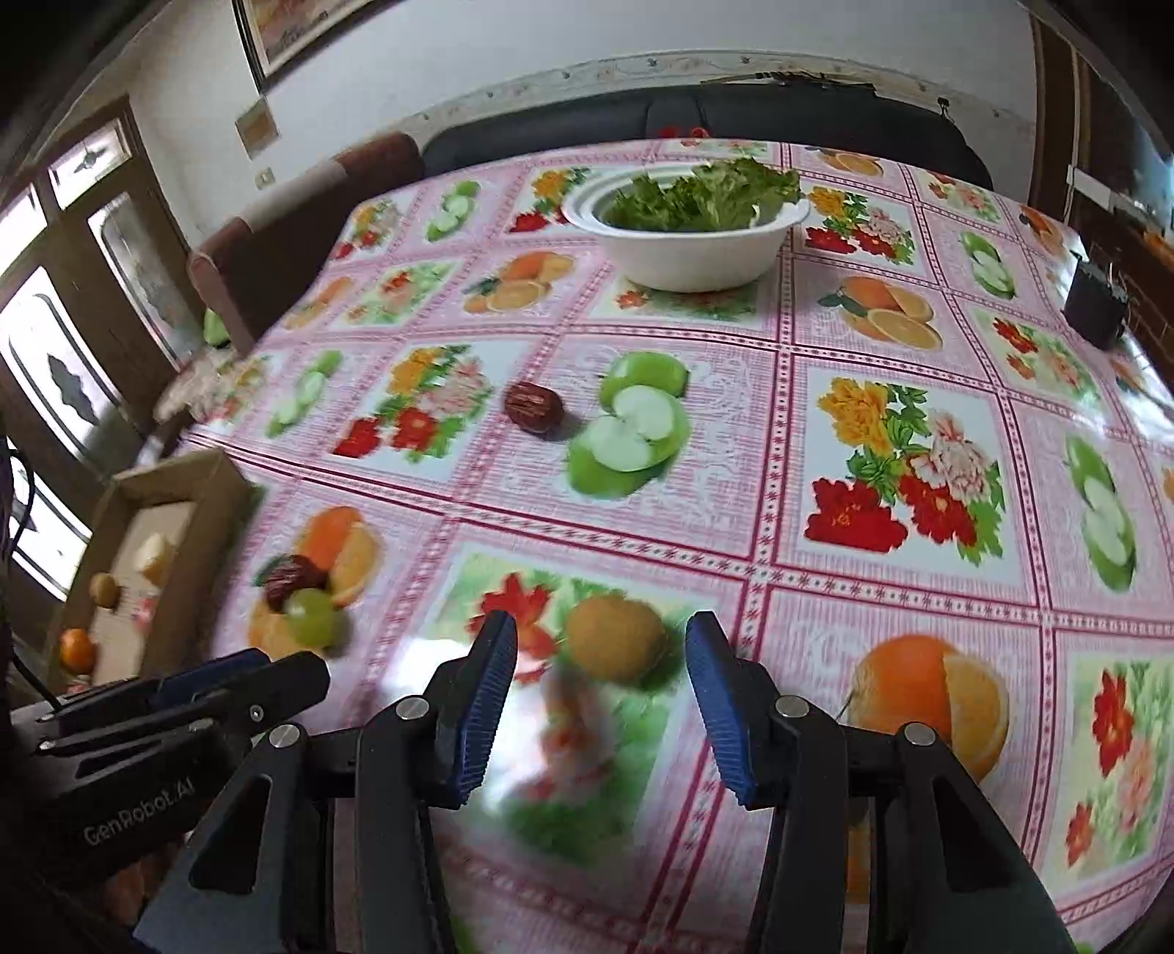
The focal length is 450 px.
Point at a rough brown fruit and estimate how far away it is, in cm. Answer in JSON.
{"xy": [617, 641], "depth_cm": 12.0}
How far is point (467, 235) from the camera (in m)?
0.350
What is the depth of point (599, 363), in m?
0.220
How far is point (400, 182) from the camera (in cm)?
126.1
